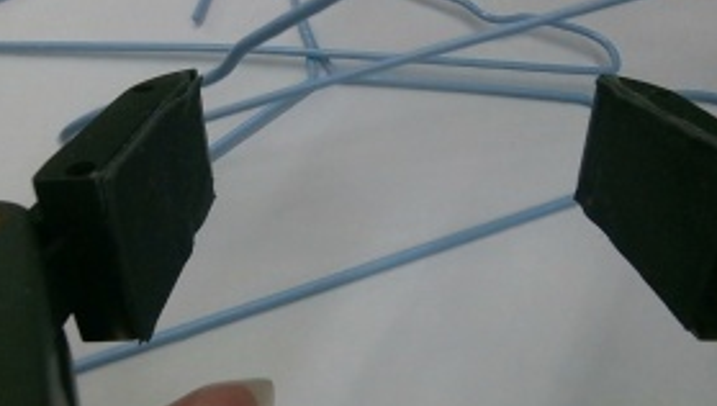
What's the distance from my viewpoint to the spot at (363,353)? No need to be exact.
Looking through the camera, the spot at (363,353) is about 22 centimeters away.

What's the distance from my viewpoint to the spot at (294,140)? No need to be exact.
Looking through the camera, the spot at (294,140) is about 26 centimeters away.

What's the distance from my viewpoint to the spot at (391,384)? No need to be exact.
Looking through the camera, the spot at (391,384) is about 22 centimeters away.

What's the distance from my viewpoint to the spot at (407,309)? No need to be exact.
Looking through the camera, the spot at (407,309) is about 23 centimeters away.

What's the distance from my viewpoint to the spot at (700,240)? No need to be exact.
Looking through the camera, the spot at (700,240) is about 8 centimeters away.

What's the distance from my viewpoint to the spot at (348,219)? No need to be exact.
Looking through the camera, the spot at (348,219) is about 25 centimeters away.

